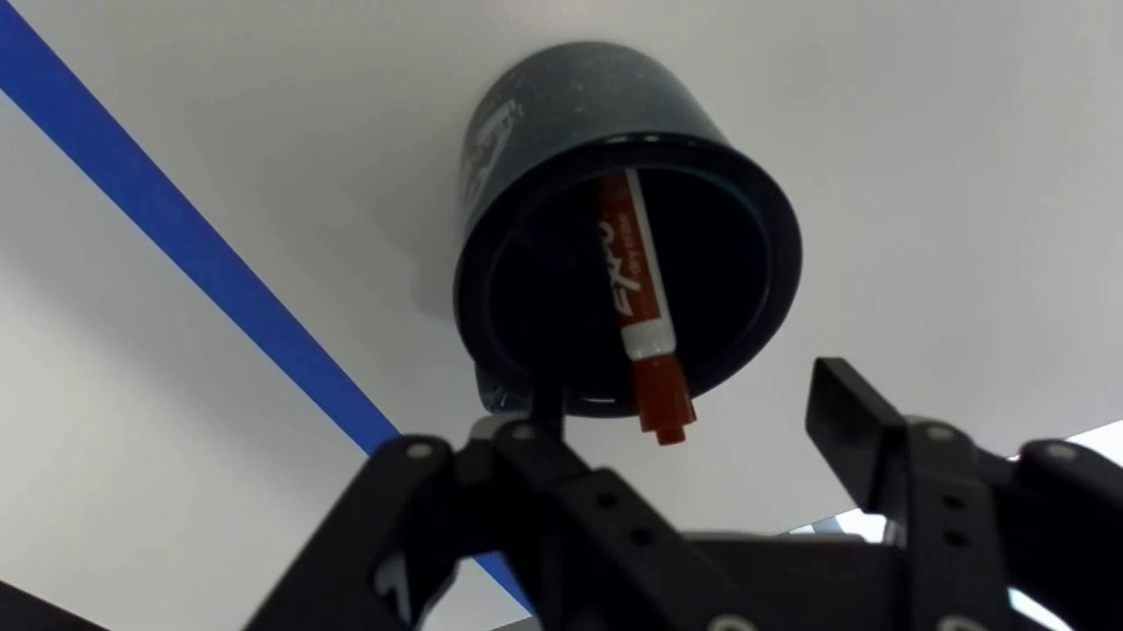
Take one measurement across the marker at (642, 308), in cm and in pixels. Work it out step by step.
Actual size ~ 1.5 cm
Endpoints: (619, 314), (666, 303)
Apparent size = sqrt((666 - 619)**2 + (314 - 303)**2) = 48 px
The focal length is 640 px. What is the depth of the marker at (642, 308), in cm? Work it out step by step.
Depth = focal length * actual size / apparent size = 640 * 1.5 / 48 = 20.0 cm
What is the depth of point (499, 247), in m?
0.168
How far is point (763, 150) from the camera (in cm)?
26.2
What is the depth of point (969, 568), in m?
0.080
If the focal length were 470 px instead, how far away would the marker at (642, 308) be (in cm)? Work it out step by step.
Depth = focal length * actual size / apparent size = 470 * 1.5 / 48 = 14.7 cm
